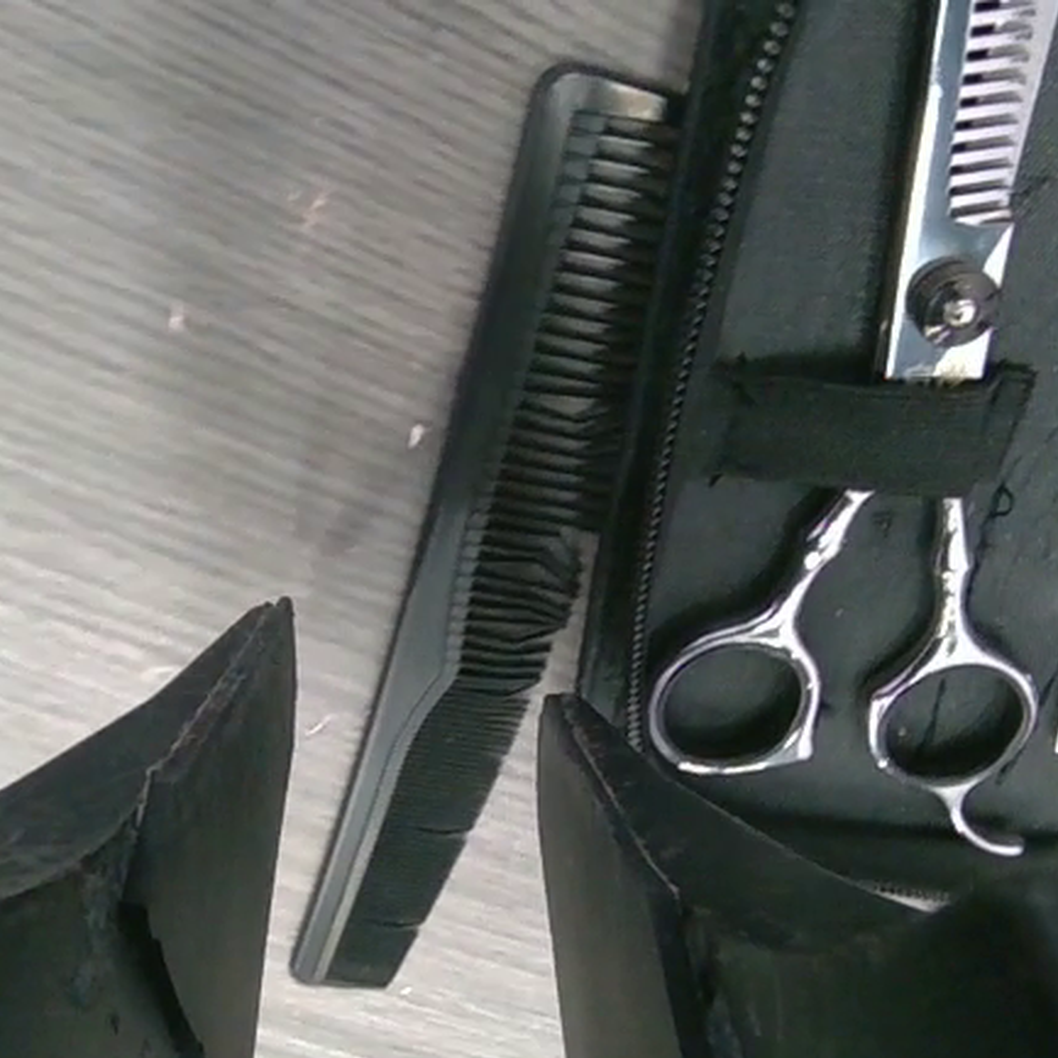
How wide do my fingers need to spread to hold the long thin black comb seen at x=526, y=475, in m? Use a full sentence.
A gripper closing on the long thin black comb seen at x=526, y=475 needs an opening of about 0.024 metres.
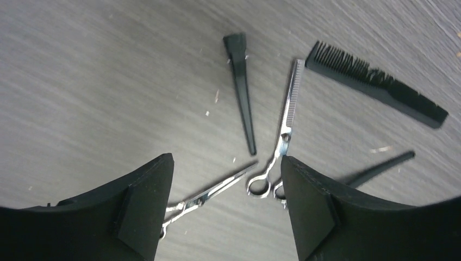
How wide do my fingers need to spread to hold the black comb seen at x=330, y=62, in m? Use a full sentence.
A gripper closing on the black comb seen at x=330, y=62 needs an opening of about 0.024 metres.
